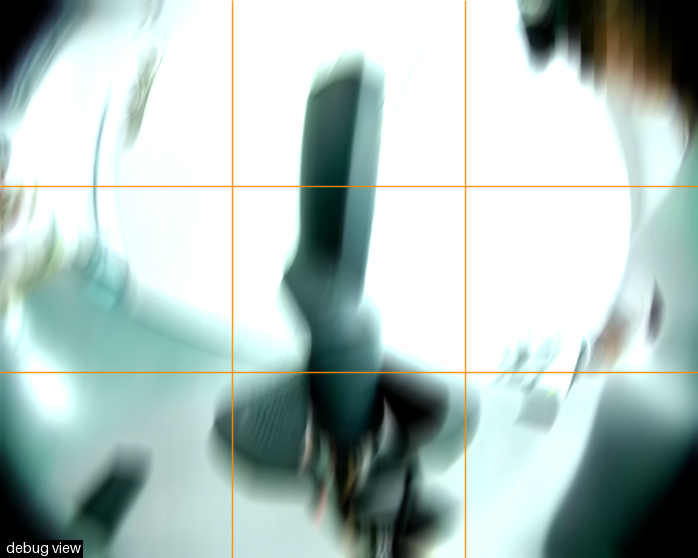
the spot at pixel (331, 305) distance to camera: 9.2 cm
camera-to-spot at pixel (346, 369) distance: 8.2 cm
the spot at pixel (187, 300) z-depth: 57.6 cm
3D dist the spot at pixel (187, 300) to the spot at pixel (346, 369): 85.9 cm
